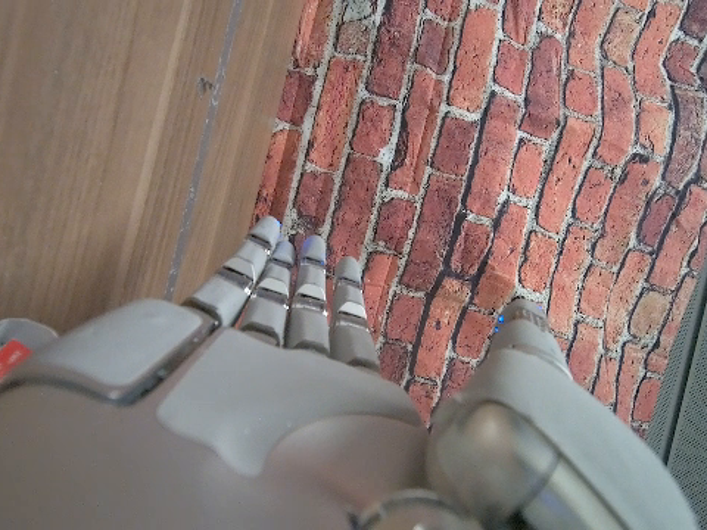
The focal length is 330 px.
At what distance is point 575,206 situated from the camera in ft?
1.96

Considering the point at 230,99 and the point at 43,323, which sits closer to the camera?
the point at 43,323

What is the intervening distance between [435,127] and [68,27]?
50.6cm

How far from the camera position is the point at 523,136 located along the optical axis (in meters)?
0.57

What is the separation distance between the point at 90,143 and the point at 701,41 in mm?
960

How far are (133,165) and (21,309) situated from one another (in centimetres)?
9.3

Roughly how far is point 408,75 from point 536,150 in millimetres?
245

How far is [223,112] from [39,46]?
0.20m

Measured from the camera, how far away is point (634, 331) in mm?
659

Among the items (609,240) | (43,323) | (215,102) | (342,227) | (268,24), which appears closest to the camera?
(43,323)

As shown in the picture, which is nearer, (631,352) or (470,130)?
(470,130)

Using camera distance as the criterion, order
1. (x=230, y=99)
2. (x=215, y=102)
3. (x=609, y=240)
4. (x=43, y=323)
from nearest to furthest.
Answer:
(x=43, y=323) < (x=215, y=102) < (x=230, y=99) < (x=609, y=240)

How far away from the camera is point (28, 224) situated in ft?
0.42

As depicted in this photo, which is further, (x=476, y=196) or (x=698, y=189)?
(x=698, y=189)

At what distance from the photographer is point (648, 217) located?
621mm

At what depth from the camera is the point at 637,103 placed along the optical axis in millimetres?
607

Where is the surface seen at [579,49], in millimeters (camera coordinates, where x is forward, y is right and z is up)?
(606, 394, 349)

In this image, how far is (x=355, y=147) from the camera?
0.55 metres

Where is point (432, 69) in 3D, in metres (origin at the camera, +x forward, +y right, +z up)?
(0.561, 0.129, 0.298)

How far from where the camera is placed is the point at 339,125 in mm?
553

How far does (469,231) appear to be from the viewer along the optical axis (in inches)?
22.21

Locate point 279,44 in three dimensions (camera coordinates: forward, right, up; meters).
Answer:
(0.460, -0.105, 0.282)

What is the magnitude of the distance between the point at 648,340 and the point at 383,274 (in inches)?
21.59
